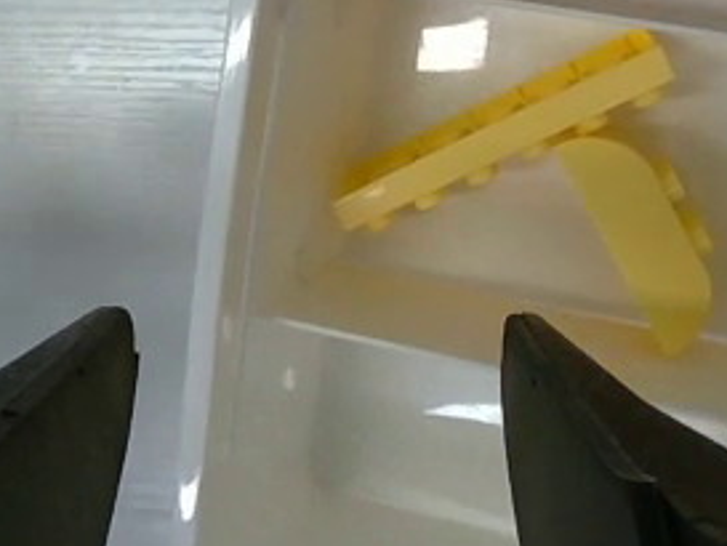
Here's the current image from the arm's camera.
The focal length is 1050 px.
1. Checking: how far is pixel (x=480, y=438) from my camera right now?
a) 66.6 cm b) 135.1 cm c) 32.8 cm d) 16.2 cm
c)
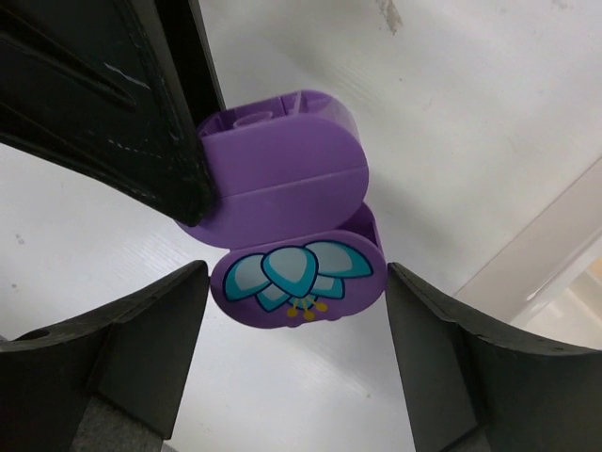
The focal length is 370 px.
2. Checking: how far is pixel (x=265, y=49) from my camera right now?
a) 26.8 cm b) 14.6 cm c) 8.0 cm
a)
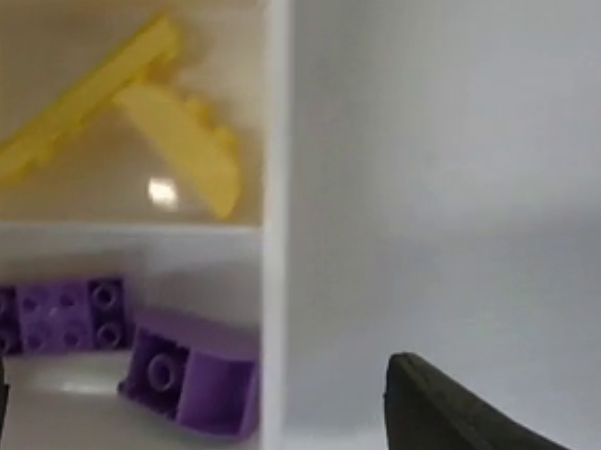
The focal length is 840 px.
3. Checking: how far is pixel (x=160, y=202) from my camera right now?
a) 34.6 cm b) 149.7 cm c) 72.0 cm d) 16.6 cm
a)
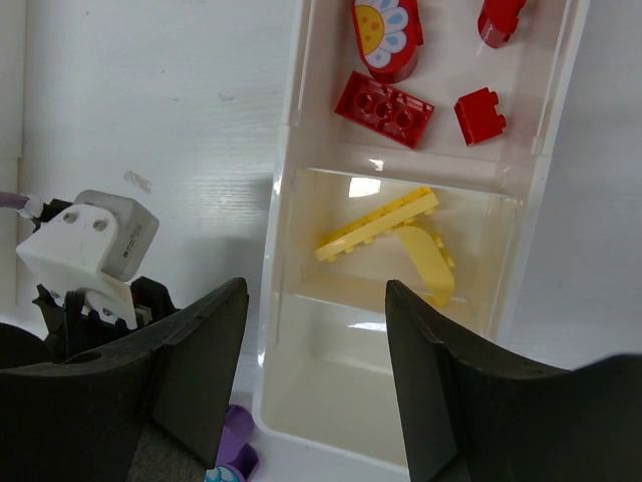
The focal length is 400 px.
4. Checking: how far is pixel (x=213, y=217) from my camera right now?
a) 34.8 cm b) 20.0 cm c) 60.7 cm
a)
